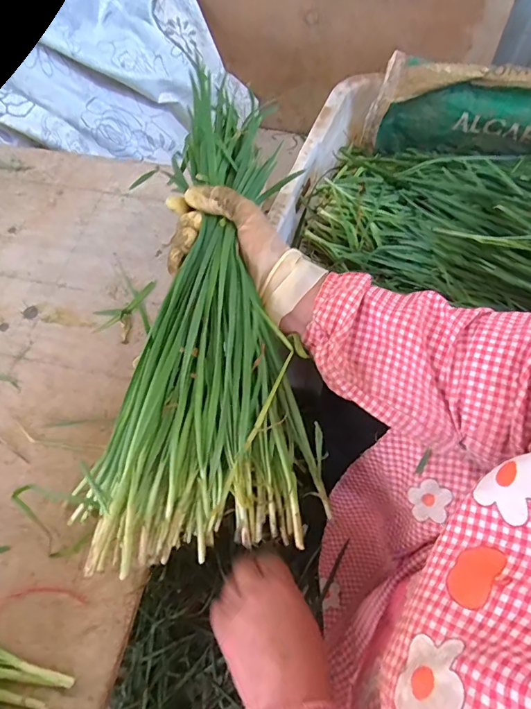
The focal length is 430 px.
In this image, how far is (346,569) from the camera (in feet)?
1.67

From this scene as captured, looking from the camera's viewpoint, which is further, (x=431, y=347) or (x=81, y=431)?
(x=81, y=431)

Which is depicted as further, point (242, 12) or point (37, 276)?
point (242, 12)

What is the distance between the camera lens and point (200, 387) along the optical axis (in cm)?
32.6

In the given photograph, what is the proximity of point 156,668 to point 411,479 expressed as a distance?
0.51 metres

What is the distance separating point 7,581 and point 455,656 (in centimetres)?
35.8

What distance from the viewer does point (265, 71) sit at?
41.21 inches

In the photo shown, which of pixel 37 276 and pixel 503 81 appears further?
pixel 503 81

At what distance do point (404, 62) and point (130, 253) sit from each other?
1.596ft

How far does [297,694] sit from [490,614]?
0.513 feet

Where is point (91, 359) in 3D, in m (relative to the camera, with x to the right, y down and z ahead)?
(-0.186, 0.005, 0.462)

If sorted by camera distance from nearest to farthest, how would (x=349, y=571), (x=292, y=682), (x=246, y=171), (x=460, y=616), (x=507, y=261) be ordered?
(x=460, y=616) < (x=292, y=682) < (x=246, y=171) < (x=349, y=571) < (x=507, y=261)

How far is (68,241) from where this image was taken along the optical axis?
534mm

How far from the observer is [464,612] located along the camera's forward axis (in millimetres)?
212

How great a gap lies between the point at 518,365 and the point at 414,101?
55.9 centimetres

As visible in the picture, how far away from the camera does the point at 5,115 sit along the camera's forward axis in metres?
0.65

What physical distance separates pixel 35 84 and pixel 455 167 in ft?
2.31

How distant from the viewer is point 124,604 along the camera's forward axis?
36.2 cm

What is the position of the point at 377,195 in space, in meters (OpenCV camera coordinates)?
(0.153, -0.216, 0.592)

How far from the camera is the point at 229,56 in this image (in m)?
1.04

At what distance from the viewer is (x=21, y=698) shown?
0.33m

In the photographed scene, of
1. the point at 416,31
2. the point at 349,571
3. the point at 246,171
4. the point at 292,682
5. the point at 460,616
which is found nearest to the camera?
the point at 460,616

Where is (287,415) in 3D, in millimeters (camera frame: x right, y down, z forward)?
(18, 50, 351)
